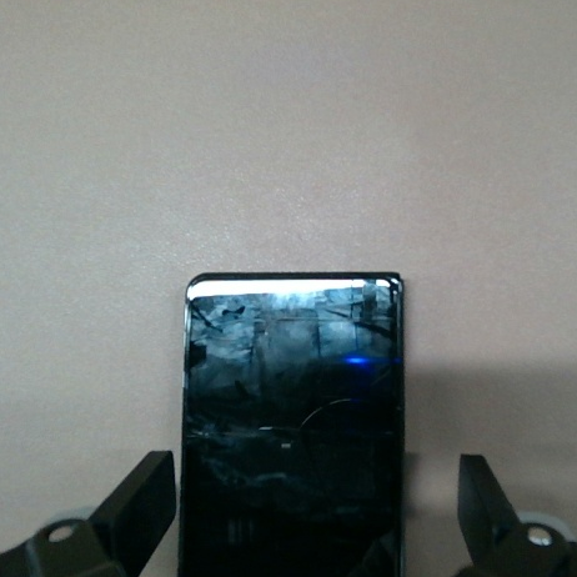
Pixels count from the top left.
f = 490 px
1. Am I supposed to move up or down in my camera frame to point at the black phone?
up
